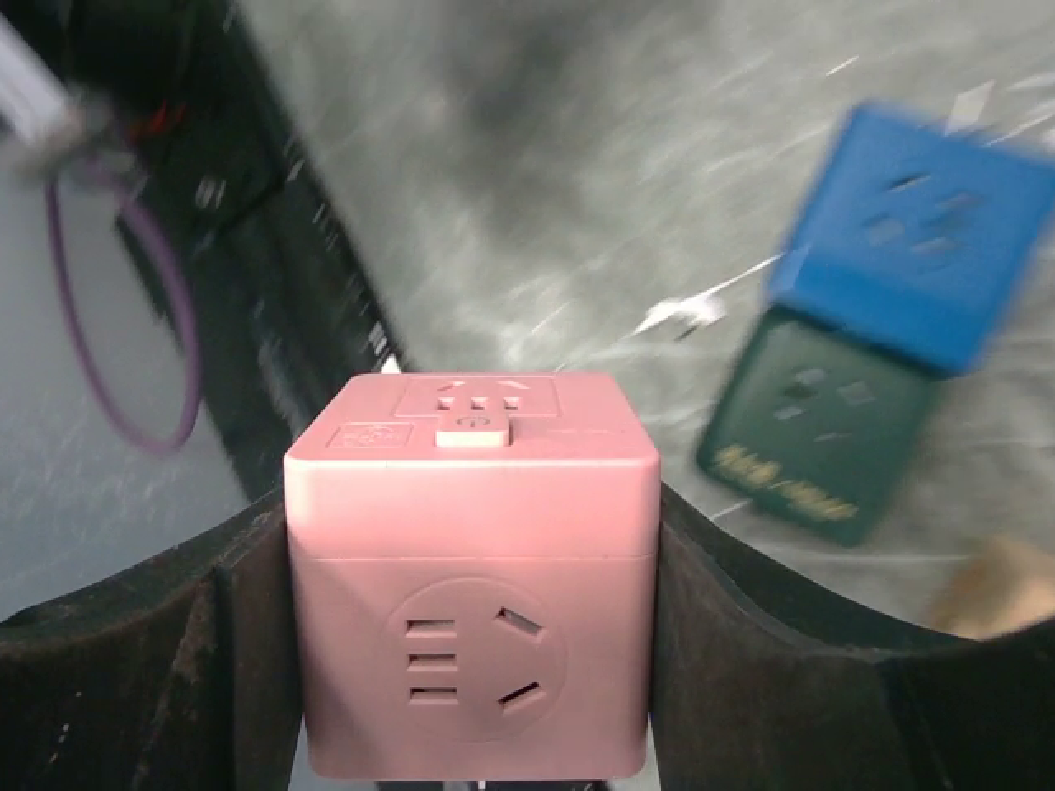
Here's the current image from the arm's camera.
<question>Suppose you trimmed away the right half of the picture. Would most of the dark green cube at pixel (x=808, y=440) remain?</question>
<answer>no</answer>
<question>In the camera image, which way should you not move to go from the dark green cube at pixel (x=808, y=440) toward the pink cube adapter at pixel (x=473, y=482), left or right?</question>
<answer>right</answer>
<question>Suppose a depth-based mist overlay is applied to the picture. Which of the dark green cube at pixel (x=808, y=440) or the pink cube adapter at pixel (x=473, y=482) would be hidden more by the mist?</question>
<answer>the dark green cube</answer>
